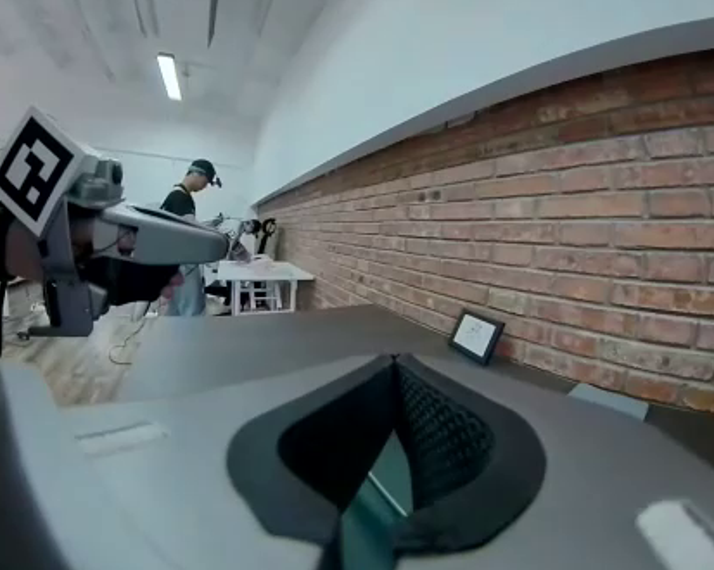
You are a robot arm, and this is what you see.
Relative to the camera, the spot at pixel <310, 221> sits at a depth of 184 cm.
Relative to the camera, the spot at pixel <232, 63> sits at a depth of 241 cm.
Relative to the camera, the spot at pixel <312, 7> sits at a depth of 154 cm.
Relative to the camera, the spot at pixel <555, 213> sits at a depth of 45 cm.
Relative to the camera, the spot at pixel <400, 142> sits at a depth of 91 cm.
